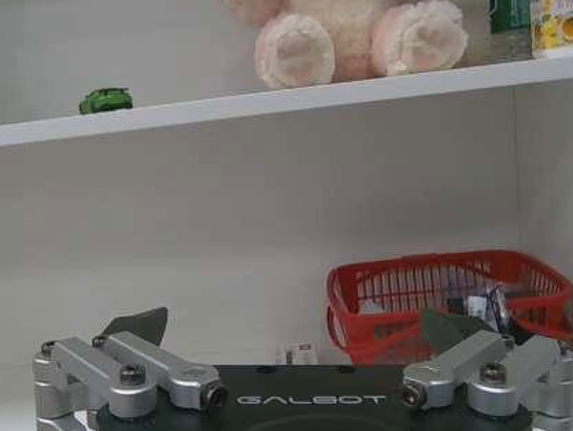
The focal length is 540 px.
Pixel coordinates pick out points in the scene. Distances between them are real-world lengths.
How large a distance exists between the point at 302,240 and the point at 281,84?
29.4 cm

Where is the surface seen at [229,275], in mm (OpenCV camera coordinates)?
(-78, 81, 740)

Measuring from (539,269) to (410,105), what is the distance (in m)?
0.248

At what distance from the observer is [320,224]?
0.720 metres

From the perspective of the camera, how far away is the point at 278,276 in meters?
0.738

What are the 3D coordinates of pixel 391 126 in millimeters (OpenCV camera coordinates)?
(133, -113, 689)

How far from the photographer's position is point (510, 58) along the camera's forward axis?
53.4 cm

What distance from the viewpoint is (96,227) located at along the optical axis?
0.735 m

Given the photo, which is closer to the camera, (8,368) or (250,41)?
(250,41)

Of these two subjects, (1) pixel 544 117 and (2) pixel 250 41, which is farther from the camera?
(2) pixel 250 41

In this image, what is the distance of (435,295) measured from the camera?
0.716 meters

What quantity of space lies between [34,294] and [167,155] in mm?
285

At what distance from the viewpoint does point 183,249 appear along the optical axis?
0.736 metres

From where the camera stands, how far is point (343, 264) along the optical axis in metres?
0.731

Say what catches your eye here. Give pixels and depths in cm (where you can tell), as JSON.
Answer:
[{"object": "red basket", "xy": [448, 293]}, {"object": "tiny green toy car", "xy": [107, 100], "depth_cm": 50.6}]

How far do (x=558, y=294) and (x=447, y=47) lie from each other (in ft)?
0.902

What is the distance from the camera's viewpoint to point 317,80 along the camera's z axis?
18.64 inches

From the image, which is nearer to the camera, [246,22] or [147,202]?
[246,22]
